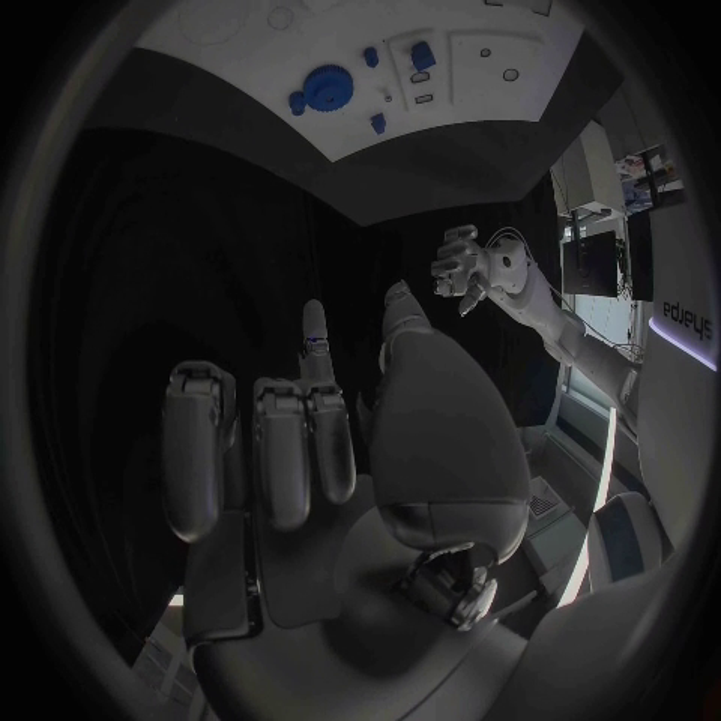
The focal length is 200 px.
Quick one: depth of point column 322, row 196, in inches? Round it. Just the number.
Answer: 18
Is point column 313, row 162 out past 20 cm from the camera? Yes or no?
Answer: yes
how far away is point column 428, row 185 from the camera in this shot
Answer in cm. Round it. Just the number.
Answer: 44
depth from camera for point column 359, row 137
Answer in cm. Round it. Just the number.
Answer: 26
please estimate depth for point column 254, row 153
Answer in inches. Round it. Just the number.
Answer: 10
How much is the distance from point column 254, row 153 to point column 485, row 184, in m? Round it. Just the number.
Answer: 0.56
